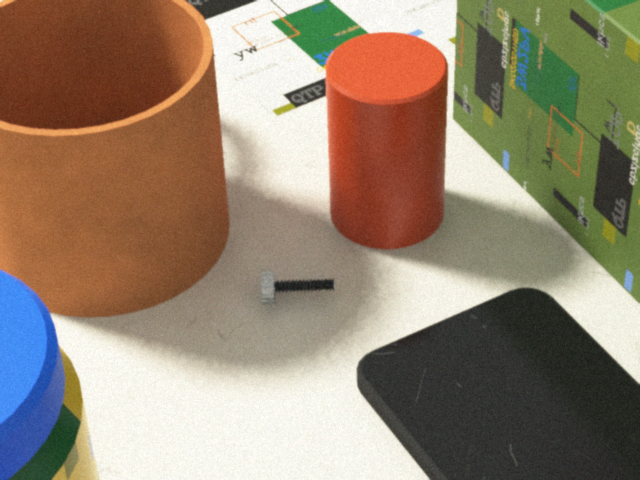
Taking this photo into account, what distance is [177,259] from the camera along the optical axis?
0.522m

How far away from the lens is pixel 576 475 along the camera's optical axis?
0.457m

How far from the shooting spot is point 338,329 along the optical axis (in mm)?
518

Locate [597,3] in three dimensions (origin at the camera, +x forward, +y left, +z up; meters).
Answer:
(0.485, -0.088, 0.075)

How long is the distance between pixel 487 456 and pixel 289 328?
0.294ft

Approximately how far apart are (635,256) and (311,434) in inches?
4.95

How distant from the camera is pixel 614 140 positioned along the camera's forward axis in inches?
19.68

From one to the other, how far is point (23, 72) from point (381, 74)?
0.132 meters

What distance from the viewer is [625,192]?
0.505m

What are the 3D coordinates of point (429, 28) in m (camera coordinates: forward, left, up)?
(0.649, -0.047, 0.090)

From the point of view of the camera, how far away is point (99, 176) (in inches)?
19.09

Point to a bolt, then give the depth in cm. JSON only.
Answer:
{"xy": [291, 285], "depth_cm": 52.4}

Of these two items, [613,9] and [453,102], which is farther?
[453,102]

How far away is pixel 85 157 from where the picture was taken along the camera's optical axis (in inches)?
18.85

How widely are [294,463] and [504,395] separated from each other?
0.070 m

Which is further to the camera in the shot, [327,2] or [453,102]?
[327,2]

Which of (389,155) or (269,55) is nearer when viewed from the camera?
(389,155)

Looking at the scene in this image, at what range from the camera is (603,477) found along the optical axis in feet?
1.497
